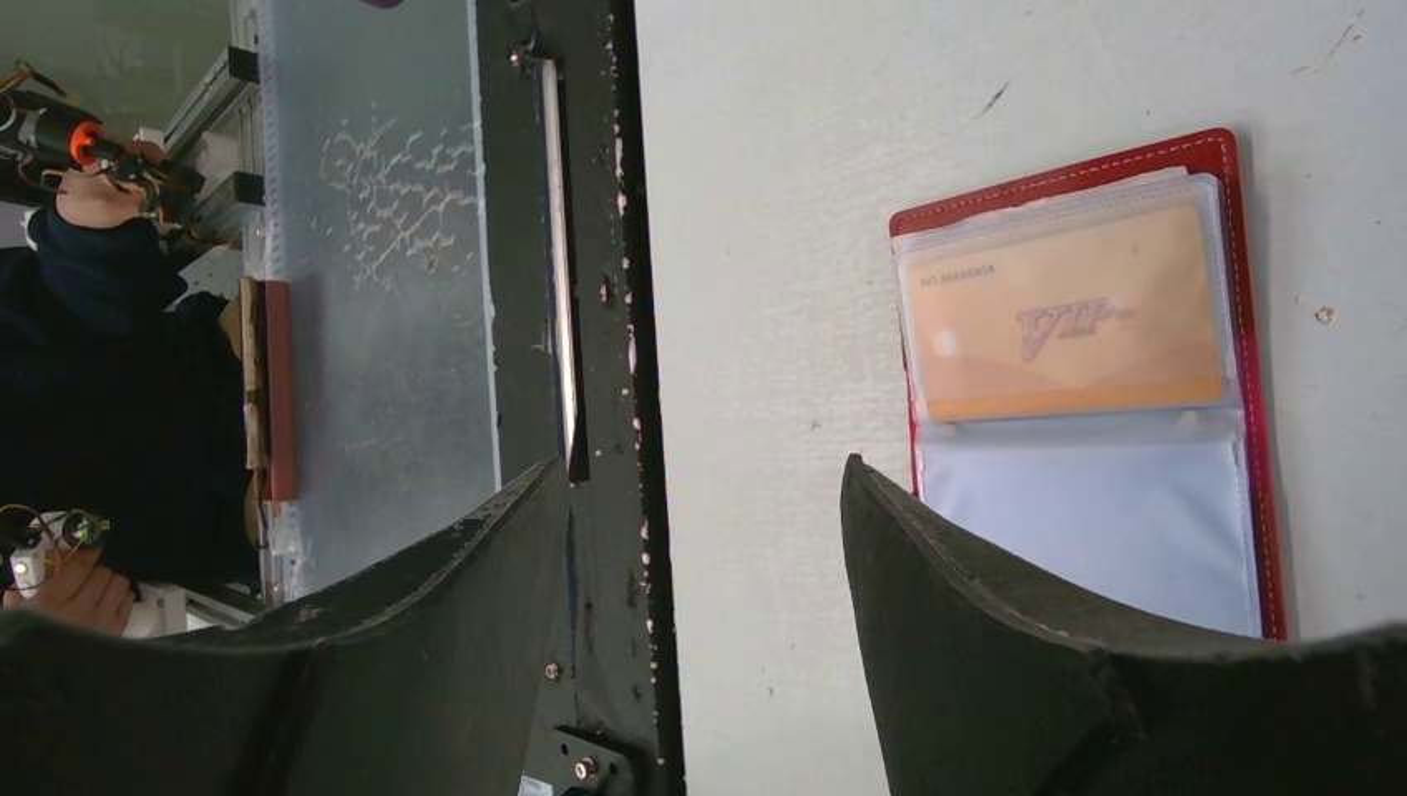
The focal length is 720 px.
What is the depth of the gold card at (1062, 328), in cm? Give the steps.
True size ≈ 5.4 cm
Edges: (1048, 236), (1076, 411)
Size in pixels = √((1076 - 1048)² + (411 - 236)²) = 177 px
Depth = focal length × true size / size in pixels = 720 × 5.4 / 177 = 22.0 cm
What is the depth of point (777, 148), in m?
0.30
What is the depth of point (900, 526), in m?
0.11
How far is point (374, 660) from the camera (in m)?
0.06
